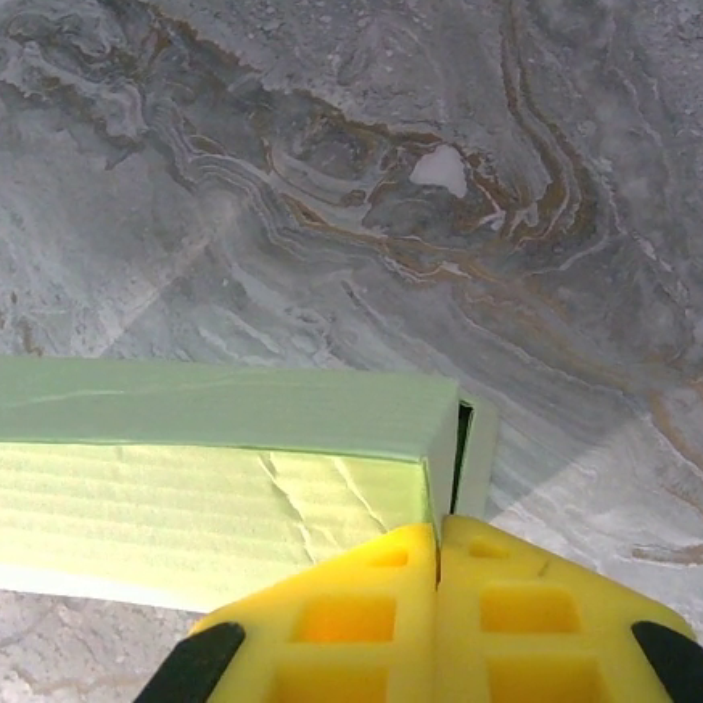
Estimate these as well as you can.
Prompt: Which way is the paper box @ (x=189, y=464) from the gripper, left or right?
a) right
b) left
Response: b

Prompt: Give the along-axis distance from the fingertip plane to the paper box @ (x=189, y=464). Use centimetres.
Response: 0.7 cm

